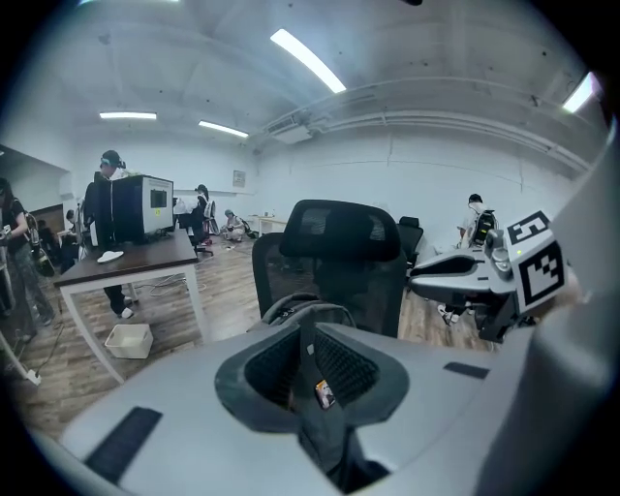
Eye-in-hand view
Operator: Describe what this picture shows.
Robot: A wide-angle view from a gripper shows a black office chair with a dark bag in a white-walled room with a wooden floor, where several people are standing or working, a table stands on the left, and another gripper with black-and-white markers is on the right.
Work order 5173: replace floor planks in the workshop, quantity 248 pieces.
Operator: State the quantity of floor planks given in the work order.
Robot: The work order lists 248 pieces.
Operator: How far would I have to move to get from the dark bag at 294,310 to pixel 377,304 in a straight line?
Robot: 29.7 cm.
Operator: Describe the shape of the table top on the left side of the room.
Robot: The table top is rectangular.
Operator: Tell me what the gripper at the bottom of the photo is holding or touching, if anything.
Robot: The gripper's jaws appear to be around part of a dark bag in front of the chair.
